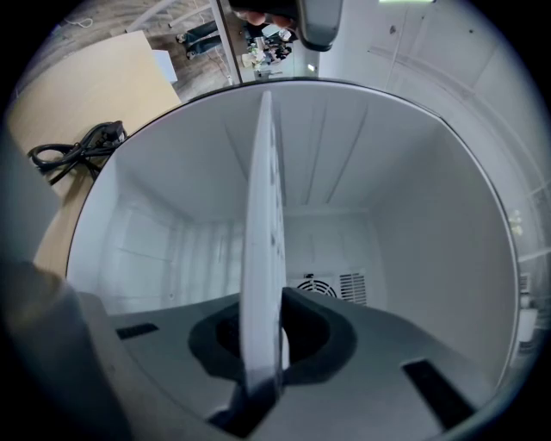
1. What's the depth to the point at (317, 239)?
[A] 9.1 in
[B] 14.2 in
A
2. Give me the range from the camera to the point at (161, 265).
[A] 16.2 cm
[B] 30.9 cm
A
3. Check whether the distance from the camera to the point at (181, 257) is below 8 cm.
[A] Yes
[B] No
B
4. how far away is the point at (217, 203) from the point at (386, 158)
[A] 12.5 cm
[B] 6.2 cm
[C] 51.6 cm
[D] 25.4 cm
D
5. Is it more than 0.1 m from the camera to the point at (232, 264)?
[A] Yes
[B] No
A
